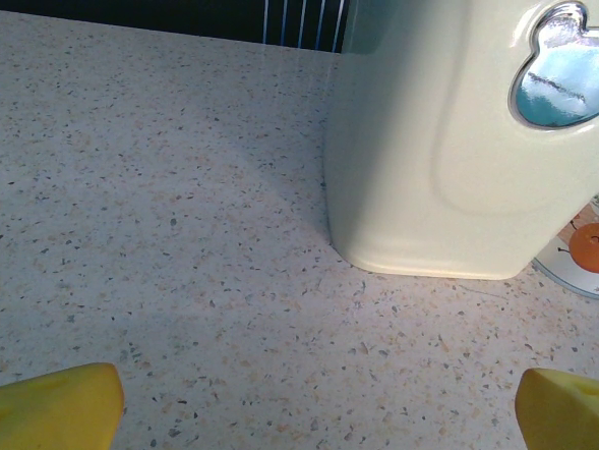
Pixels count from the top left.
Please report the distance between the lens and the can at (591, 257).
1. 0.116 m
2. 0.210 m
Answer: 2
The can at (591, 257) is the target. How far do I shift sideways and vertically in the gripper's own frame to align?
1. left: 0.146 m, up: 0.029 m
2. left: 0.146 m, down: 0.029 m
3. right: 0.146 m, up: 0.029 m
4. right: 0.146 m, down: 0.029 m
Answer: 4
